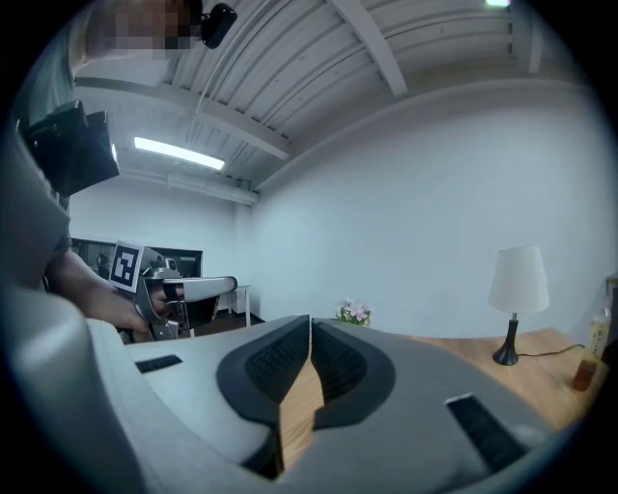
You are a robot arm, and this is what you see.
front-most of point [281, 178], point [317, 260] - Point [317, 260].
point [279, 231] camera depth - 1.80 metres.
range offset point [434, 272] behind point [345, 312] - 0.27 metres.
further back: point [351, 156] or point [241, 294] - Point [241, 294].
